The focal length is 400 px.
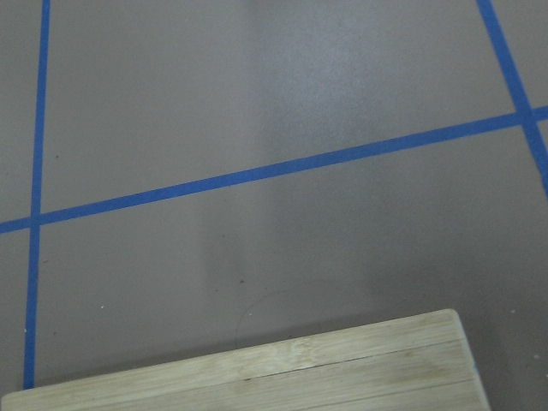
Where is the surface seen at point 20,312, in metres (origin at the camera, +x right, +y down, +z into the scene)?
(-0.211, 0.091, 0.327)

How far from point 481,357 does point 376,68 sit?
8.61 inches

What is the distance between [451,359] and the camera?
0.233 metres

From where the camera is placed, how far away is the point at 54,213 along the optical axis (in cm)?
34.5

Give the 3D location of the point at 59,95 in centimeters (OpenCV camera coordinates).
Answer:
(-20.6, -10.4, 37.8)

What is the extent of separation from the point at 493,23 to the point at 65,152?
373mm

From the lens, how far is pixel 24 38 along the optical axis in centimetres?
41.0

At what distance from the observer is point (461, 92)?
0.955 ft

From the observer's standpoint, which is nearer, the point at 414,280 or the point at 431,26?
the point at 414,280

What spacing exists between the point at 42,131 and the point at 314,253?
0.926 feet

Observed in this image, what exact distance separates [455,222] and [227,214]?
0.165 m

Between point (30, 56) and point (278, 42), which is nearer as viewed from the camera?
point (278, 42)

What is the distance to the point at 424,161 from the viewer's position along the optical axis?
28.4 centimetres

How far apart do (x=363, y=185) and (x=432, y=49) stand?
12.2 cm

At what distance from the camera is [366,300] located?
0.881 feet

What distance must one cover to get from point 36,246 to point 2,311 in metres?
0.060

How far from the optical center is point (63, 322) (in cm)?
31.6

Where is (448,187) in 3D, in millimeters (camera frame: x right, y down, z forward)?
(122, -12, 276)

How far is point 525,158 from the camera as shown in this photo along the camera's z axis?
269 millimetres

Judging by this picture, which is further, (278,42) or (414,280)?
(278,42)

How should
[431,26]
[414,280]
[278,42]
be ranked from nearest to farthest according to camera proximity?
1. [414,280]
2. [431,26]
3. [278,42]

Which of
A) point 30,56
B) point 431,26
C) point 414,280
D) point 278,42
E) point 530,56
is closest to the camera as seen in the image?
point 414,280

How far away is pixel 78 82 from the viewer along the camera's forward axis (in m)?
0.377
